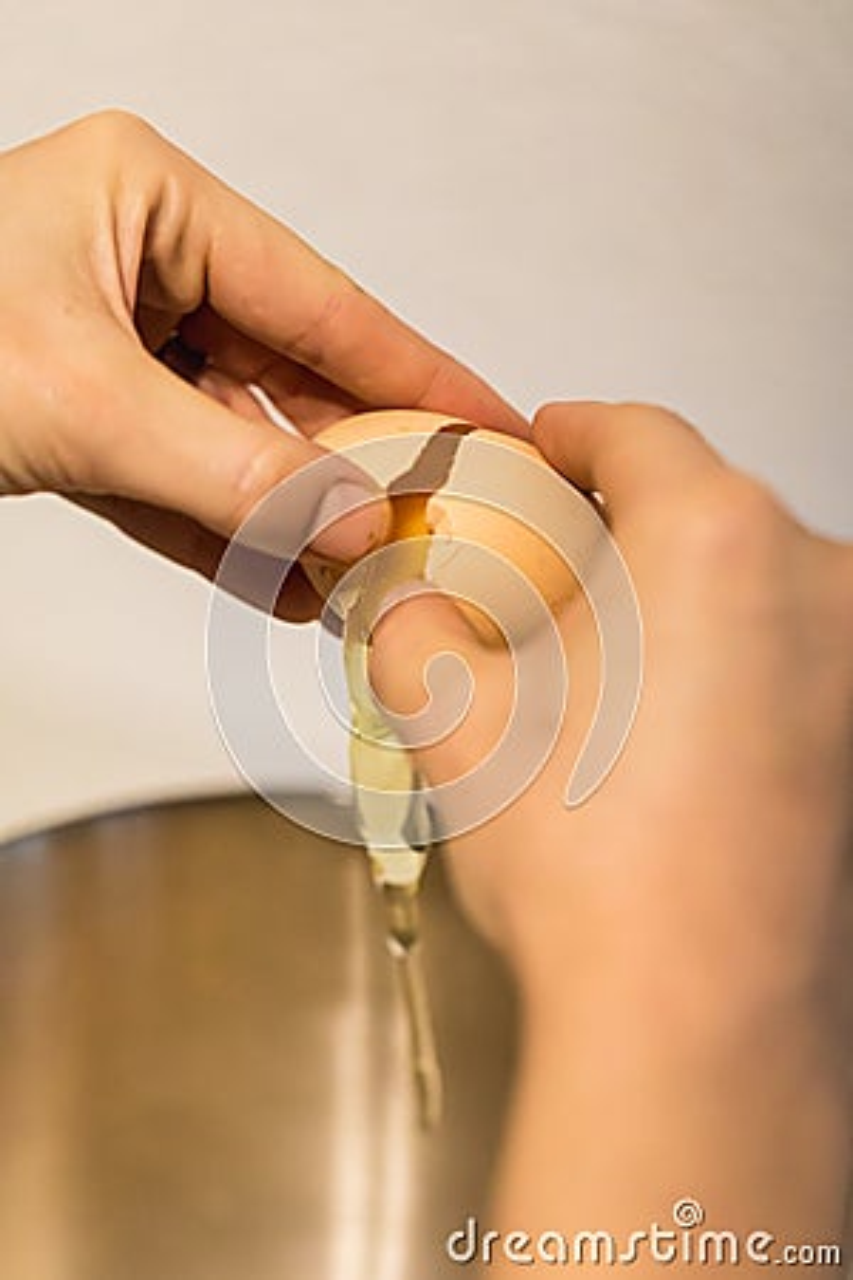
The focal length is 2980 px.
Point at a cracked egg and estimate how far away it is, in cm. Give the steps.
Pixel: (459, 510)
Edge pixels: (345, 419), (567, 598)
Size in pixels = sqrt((567 - 345)**2 + (598 - 419)**2) = 285 px
Physical size ~ 5.0 cm
Distance from the camera = focal length * physical size / size in pixels = 2980 * 5.0 / 285 = 52.3 cm
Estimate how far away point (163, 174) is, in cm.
56.5
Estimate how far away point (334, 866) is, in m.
0.734
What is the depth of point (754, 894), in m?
0.455
